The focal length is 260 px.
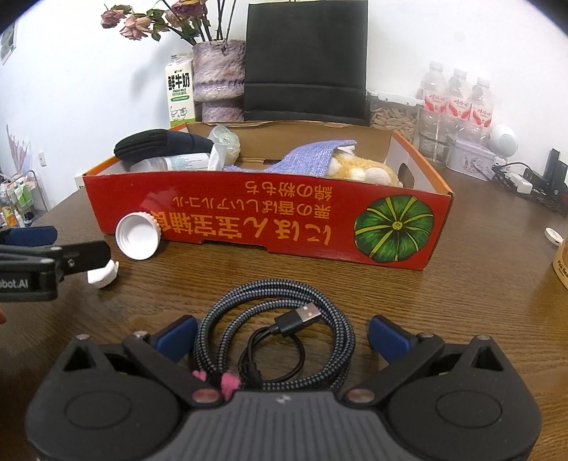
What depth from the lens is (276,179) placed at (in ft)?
0.552

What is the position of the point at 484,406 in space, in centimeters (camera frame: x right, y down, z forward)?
(4.7, 3.5, 4.1)

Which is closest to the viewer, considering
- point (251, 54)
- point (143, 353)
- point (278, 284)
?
point (143, 353)

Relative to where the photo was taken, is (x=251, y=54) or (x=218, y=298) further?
(x=251, y=54)

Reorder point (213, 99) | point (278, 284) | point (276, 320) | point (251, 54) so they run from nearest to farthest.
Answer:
point (276, 320), point (278, 284), point (251, 54), point (213, 99)

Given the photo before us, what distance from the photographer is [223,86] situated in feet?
1.564

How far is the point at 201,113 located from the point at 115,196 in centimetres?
48.9

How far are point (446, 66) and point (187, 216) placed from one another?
0.628 m

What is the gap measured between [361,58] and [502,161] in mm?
399

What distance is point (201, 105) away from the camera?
1.861 feet

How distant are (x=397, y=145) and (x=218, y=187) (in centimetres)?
24.8

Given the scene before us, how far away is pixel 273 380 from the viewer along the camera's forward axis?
0.124 metres

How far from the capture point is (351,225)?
18.0 cm

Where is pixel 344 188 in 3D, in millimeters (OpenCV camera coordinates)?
(39, -44, 163)

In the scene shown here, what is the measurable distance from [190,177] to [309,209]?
0.290ft

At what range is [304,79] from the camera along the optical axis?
17.18 inches

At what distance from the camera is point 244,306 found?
0.168 m

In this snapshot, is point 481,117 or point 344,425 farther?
point 481,117

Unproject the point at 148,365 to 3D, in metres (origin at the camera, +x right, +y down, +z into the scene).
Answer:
(-0.040, 0.032, 0.066)

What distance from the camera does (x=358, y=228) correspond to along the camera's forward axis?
0.181 meters

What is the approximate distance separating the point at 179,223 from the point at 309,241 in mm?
108

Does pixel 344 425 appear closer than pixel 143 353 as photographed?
Yes

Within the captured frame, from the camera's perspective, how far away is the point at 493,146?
0.424 metres
